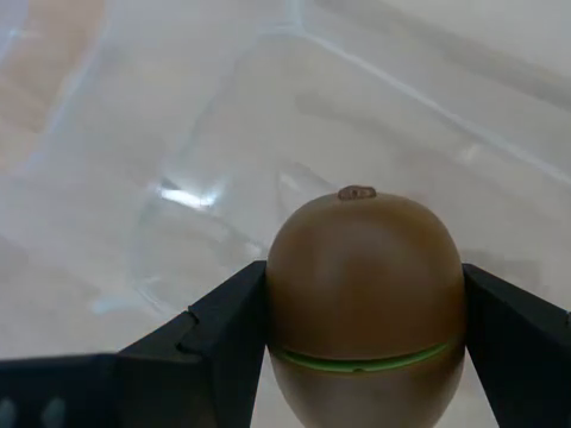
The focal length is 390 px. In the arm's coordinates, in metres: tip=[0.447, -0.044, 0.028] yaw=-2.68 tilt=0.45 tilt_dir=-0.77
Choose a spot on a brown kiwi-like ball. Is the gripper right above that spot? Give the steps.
Brown kiwi-like ball: pixel (365, 290)
Where the gripper would land: (371, 284)
Error right in the picture ≈ 0.000 m
Error up in the picture ≈ 0.001 m
Picture right, in the arm's axes = (cos(yaw), sin(yaw)) = (cos(-2.68), sin(-2.68)) = (-0.895, -0.445)
Picture up, in the arm's axes = (-sin(yaw), cos(yaw)) = (0.445, -0.895)
Move = error right · picture right + error up · picture up = 0.000 · (-0.895, -0.445) + 0.001 · (0.445, -0.895) = (0.000, -0.001) m
Target = tip + move = (0.447, -0.044) + (0.000, -0.001) = (0.447, -0.045) m
Distance to move = √(0.000² + (-0.001)²) = 0.001 m
Lined up (within 0.02 m)? 0.001 < 0.02, so yes
